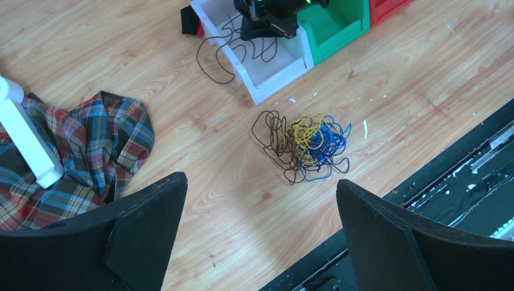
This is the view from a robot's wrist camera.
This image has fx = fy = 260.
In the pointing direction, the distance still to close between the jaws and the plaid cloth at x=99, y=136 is 180 millimetres.
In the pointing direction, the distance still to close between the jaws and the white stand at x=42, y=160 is 147 millimetres.
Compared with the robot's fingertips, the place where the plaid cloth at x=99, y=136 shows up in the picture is higher.
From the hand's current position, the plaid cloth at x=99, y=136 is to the left.
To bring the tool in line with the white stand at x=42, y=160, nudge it left.
